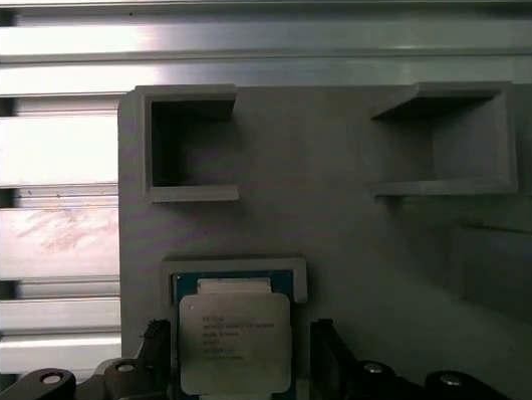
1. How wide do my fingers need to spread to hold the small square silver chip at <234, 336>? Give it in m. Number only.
0.043
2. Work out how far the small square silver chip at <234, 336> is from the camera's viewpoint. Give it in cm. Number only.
15.1
